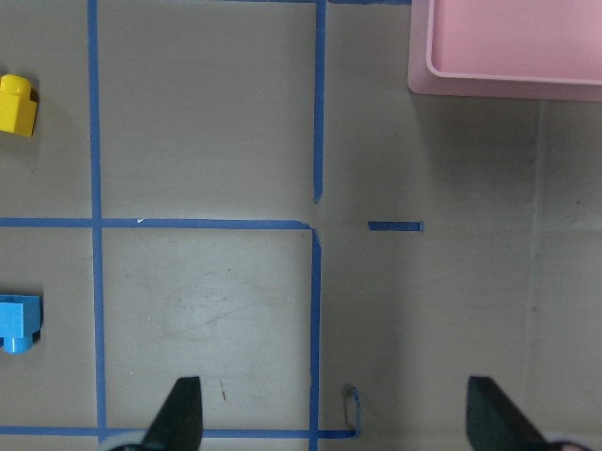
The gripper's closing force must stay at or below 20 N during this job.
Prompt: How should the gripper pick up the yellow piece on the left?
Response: Line the fingers up with its flat opposite sides and close them gently so it doesn't twist or slip.

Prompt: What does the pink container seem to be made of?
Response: It seems to be made of smooth, rigid plastic.

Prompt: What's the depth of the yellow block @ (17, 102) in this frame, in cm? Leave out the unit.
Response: 43.5

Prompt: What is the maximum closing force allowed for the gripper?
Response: 20 N

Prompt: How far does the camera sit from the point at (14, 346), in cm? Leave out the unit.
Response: 46.1

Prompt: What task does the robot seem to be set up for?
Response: It seems to be set up to pick up small toy bricks, perhaps to put them in a bin.

